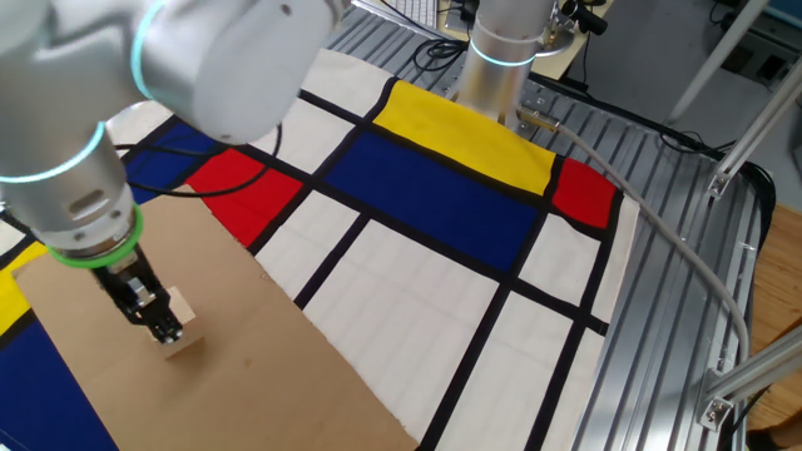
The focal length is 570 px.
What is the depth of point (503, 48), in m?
0.994
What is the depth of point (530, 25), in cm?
95.8
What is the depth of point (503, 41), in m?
0.985
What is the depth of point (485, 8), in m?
0.976
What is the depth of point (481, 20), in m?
0.995
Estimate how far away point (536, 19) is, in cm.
95.1
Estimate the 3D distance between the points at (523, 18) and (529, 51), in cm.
7.7
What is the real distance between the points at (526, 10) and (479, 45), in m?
0.116
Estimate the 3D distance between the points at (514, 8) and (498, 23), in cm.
4.0
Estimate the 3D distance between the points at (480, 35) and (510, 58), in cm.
6.7
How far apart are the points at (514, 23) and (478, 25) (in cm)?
8.2
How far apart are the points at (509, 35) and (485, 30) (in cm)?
4.6
